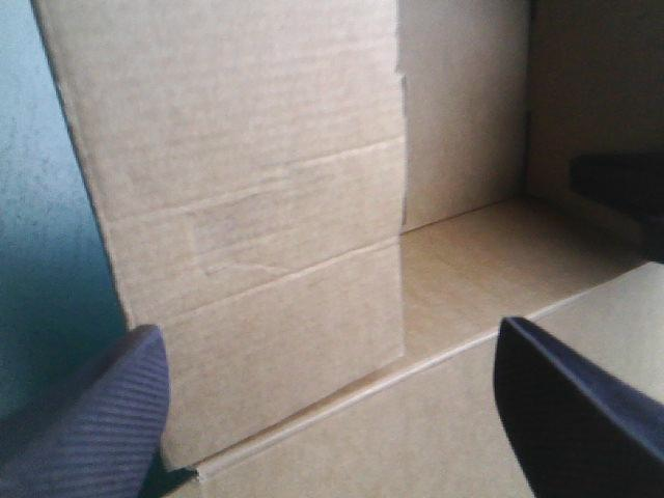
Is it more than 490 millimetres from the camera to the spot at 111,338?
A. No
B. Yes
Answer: A
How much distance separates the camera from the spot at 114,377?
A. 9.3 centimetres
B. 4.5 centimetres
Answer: A
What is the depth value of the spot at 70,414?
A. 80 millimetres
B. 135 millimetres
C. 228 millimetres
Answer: A
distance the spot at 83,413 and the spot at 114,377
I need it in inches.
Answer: 0.4 inches
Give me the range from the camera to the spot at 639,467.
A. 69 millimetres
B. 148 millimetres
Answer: A
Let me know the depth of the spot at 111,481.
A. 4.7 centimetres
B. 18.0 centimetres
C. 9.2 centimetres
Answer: C
